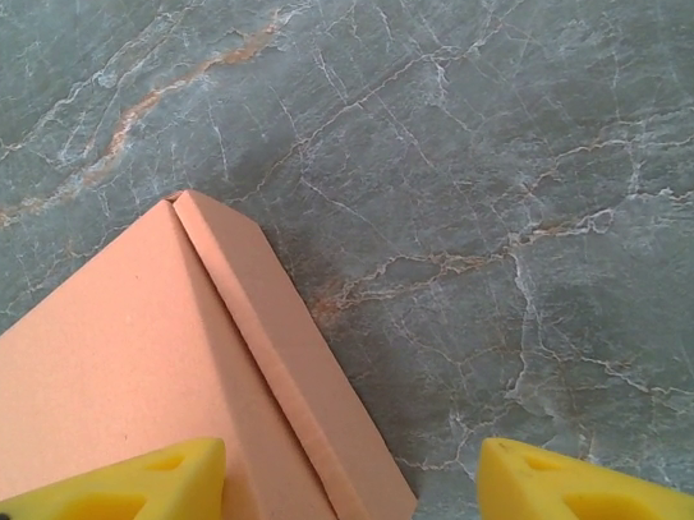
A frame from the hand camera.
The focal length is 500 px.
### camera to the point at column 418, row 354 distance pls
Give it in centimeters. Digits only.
14.5

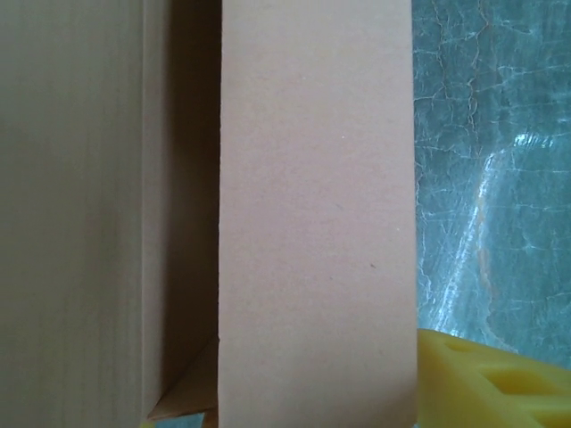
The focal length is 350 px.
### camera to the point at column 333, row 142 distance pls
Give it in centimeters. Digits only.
6.9

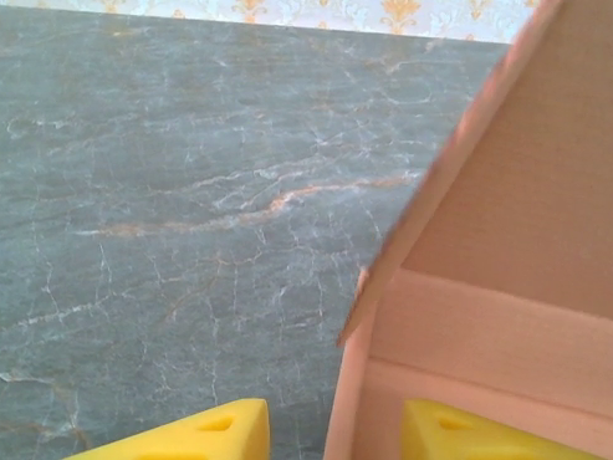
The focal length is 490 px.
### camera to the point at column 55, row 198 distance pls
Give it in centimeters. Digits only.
26.0

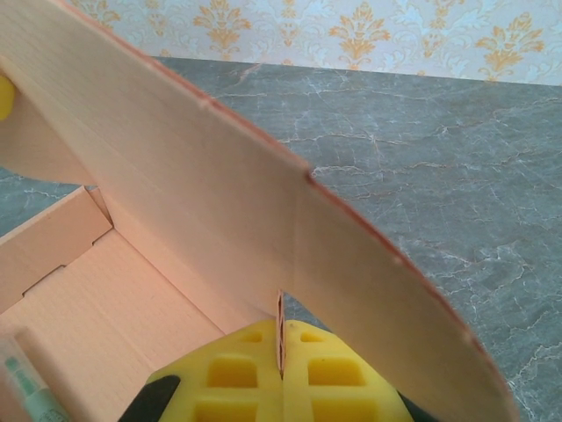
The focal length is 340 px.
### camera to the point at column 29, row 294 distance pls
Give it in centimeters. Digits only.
20.1

